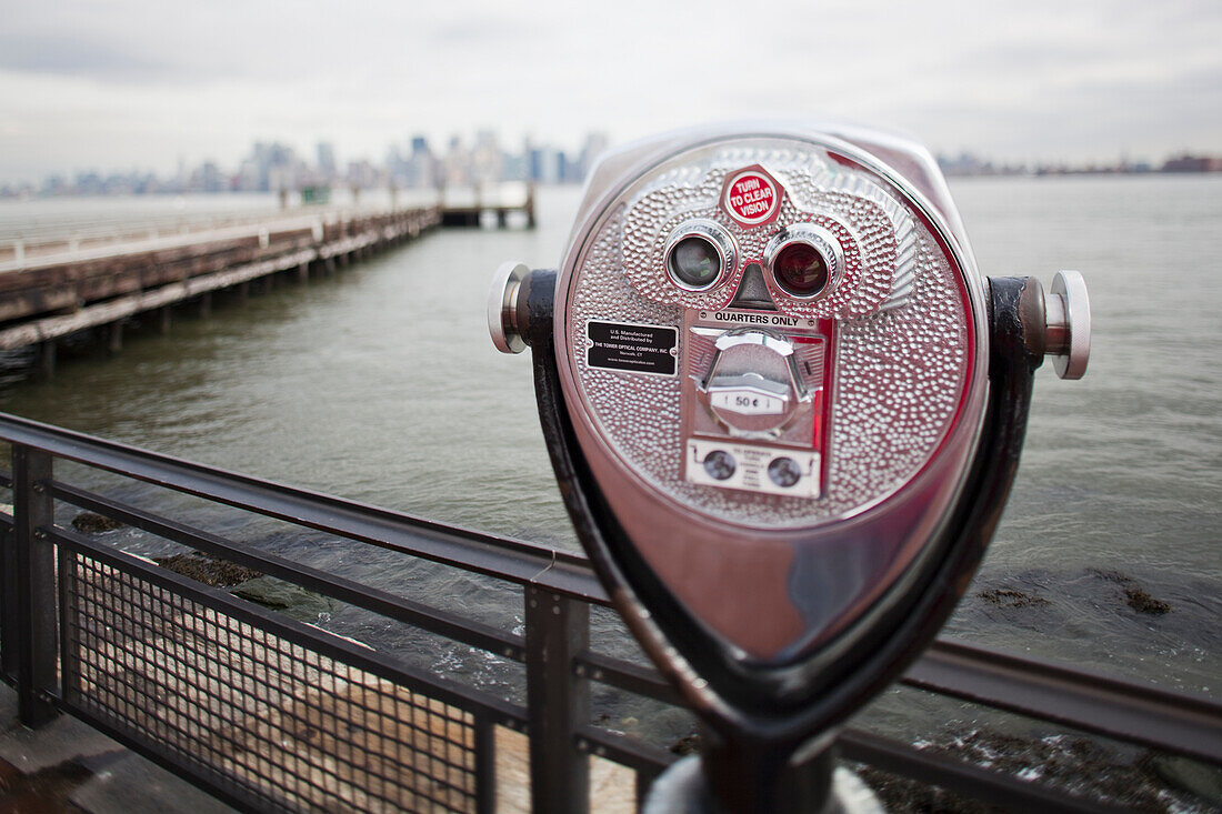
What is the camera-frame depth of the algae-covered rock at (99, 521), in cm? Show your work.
Edge pixels: (72, 520), (121, 527)
Physical size parallel to the image plane ≈ 26.9 cm
Apparent size = √((121 − 72)² + (527 − 520)²) = 49 px
Focal length ≈ 1040 px
Depth = focal length × physical size ÷ apparent size = 1040 × 26.9 ÷ 49 = 570.9 cm
